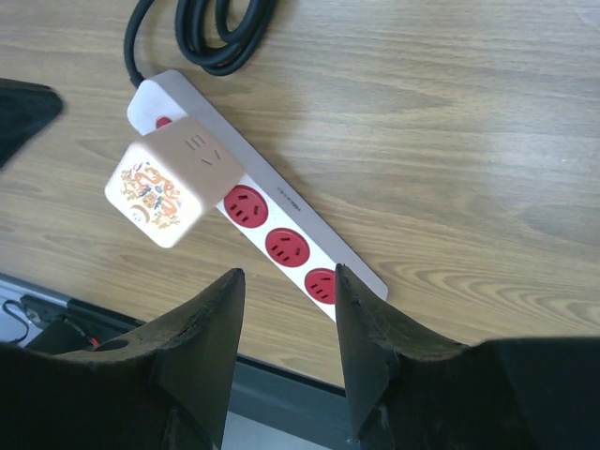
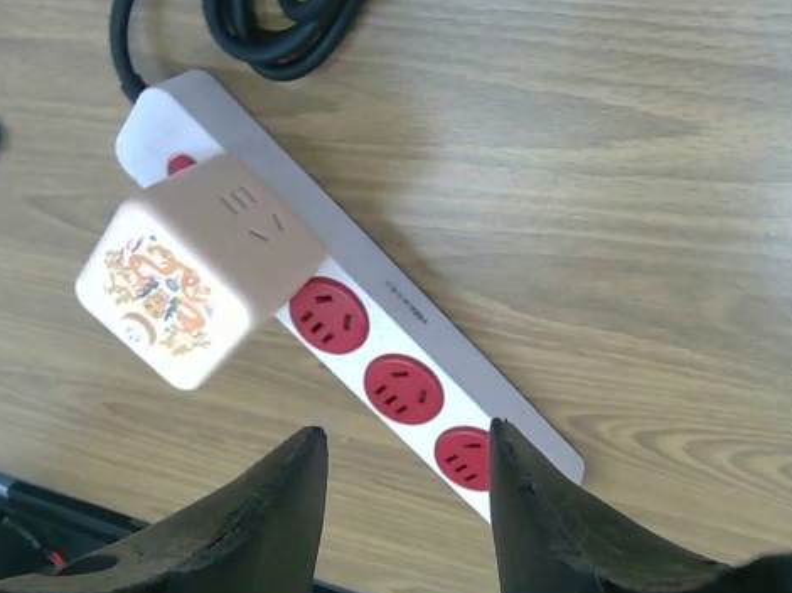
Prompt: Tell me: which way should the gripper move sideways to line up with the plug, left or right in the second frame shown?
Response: Left.

